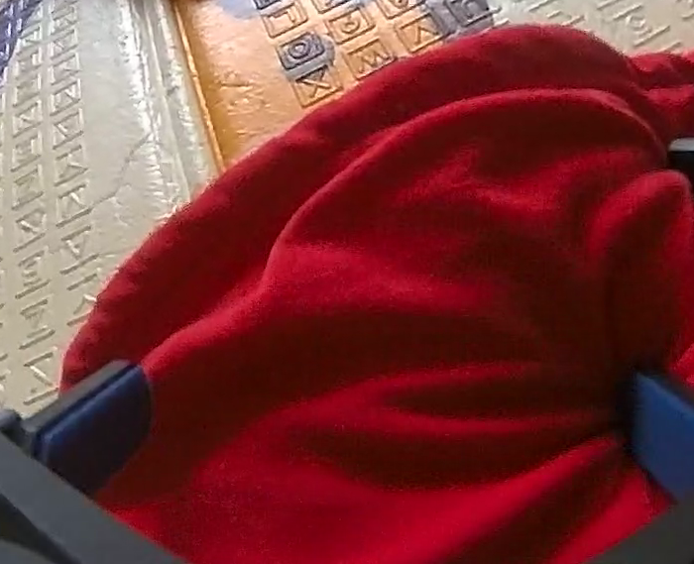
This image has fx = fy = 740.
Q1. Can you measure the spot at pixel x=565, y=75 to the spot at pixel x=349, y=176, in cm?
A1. Somewhere around 6.1 cm.

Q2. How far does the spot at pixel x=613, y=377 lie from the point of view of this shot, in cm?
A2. Approximately 15.1 cm.

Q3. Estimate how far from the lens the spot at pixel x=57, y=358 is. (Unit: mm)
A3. The spot at pixel x=57, y=358 sits about 267 mm away.

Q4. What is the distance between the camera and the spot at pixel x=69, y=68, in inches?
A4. Its depth is about 14.3 in.

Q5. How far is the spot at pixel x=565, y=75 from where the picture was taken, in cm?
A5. 16.9 cm, roughly.

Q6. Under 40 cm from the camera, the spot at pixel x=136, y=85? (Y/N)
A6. Y.

